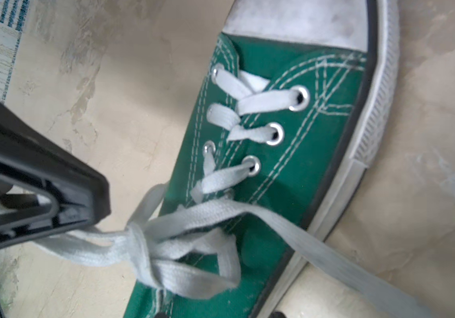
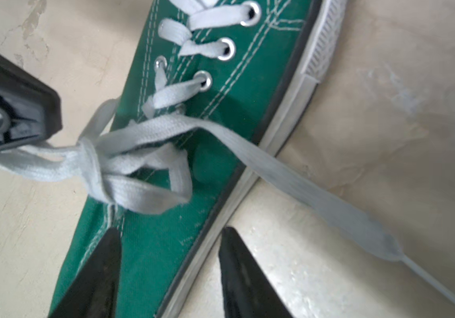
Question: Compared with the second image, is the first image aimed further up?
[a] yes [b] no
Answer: a

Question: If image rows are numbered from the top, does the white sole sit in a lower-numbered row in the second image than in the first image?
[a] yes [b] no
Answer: a

